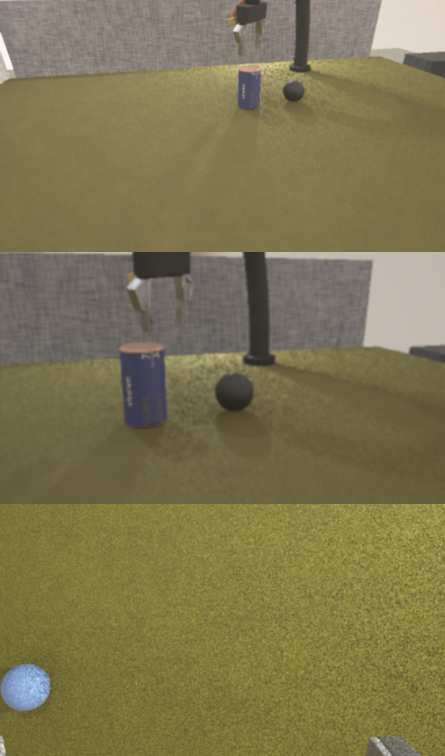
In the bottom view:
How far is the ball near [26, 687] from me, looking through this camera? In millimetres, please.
Around 180 millimetres.
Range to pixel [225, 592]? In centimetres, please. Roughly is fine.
I'd say 21 centimetres.
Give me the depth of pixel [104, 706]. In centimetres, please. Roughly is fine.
Around 22 centimetres.
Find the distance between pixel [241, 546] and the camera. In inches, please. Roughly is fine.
I'd say 8 inches.
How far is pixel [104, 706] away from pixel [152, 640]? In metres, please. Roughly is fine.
About 0.05 metres, straight-line.
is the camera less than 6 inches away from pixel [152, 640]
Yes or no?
No.
